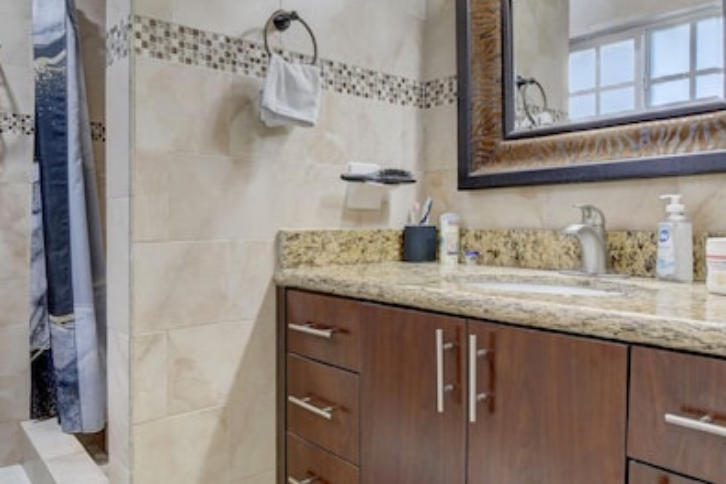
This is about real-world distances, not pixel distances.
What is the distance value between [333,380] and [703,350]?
72 centimetres

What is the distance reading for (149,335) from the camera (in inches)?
45.5

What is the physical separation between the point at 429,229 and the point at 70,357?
131 centimetres

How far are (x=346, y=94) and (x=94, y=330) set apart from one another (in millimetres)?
1140

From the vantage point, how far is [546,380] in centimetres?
92

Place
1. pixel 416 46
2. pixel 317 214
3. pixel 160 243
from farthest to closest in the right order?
pixel 416 46
pixel 317 214
pixel 160 243

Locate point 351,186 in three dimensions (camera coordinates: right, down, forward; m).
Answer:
(-0.04, -0.16, 1.59)

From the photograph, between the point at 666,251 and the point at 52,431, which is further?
the point at 52,431

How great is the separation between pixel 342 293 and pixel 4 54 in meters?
1.82

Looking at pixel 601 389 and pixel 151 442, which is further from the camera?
pixel 151 442

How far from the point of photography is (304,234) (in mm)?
1437

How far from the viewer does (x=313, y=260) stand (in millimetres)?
1462

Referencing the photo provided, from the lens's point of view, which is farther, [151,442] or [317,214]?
[317,214]

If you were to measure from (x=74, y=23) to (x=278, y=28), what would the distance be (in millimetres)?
977

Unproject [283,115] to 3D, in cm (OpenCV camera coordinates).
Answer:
(-20, -31, 129)

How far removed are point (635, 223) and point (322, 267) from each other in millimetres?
771

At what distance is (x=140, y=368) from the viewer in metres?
1.14

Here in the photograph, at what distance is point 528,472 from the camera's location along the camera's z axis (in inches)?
37.1

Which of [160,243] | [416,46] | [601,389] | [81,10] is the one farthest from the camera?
[81,10]

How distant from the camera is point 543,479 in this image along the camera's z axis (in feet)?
3.04

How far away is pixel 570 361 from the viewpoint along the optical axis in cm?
89

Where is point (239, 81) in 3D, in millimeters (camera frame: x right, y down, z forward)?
(-315, -402, 1310)

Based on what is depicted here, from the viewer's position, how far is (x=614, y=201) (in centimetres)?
147
